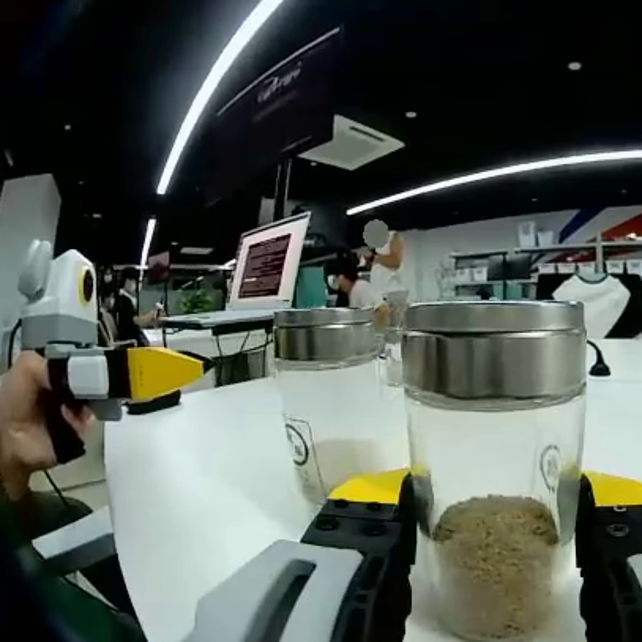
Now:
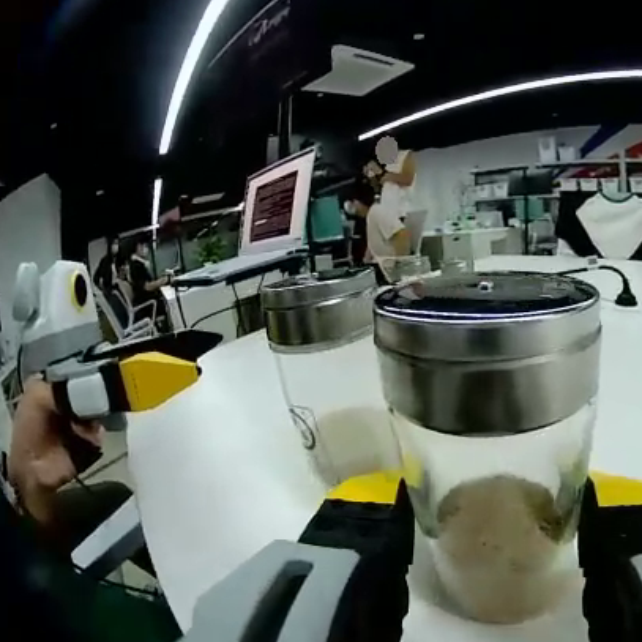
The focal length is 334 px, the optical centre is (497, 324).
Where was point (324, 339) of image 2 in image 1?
[327, 358]
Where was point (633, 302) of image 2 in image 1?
[607, 372]
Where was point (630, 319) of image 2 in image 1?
[604, 386]
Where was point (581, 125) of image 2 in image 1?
[560, 210]
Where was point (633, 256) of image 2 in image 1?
[608, 335]
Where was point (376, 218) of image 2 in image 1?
[359, 294]
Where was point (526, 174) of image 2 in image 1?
[505, 259]
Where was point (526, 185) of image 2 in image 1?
[505, 270]
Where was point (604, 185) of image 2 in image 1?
[581, 268]
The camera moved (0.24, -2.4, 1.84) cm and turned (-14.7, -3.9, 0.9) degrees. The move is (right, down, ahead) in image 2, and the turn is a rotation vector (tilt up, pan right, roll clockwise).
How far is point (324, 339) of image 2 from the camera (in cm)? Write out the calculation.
Same point in image 1: (327, 358)
Lens distortion: too large to triangulate
Estimated depth ≈ 11.6 cm
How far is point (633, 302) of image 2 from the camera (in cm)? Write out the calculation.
Same point in image 1: (607, 372)
Lens distortion: too large to triangulate
Estimated depth ≈ 48.9 cm
